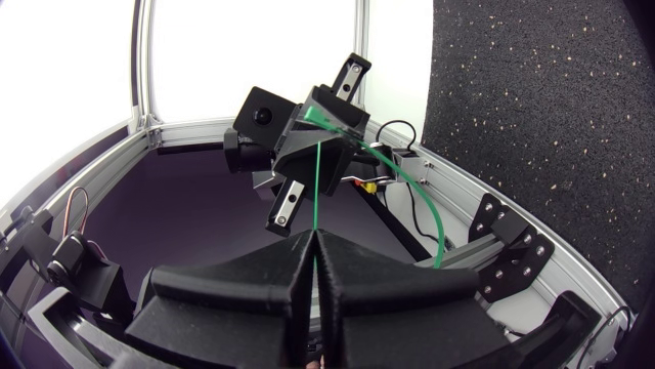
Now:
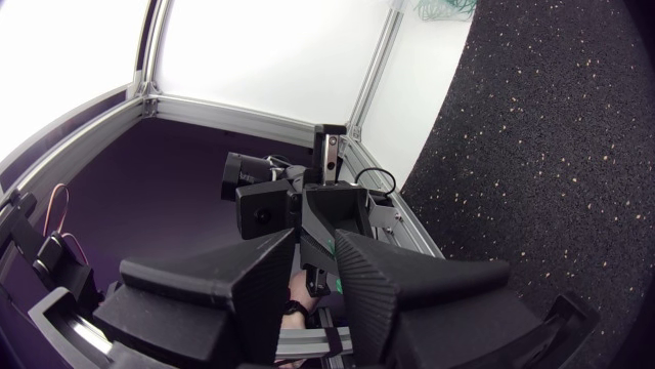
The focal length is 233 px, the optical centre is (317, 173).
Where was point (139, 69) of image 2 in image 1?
[136, 104]
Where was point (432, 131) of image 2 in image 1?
[431, 76]
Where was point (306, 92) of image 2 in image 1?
[302, 85]
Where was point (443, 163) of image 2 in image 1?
[452, 98]
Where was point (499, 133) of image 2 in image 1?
[491, 50]
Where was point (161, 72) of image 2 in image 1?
[157, 102]
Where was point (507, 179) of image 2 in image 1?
[513, 85]
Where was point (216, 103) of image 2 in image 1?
[218, 117]
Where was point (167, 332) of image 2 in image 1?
on the gripper
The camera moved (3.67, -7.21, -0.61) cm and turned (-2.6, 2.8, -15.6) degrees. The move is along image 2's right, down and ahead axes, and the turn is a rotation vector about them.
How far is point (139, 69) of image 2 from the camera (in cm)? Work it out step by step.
Match in image 1: (136, 104)
Lens distortion: too large to triangulate
Depth by eye ≈ 54.0 cm
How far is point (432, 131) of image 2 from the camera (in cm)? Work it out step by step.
Match in image 1: (431, 76)
Lens distortion: too large to triangulate
Depth by eye ≈ 44.4 cm
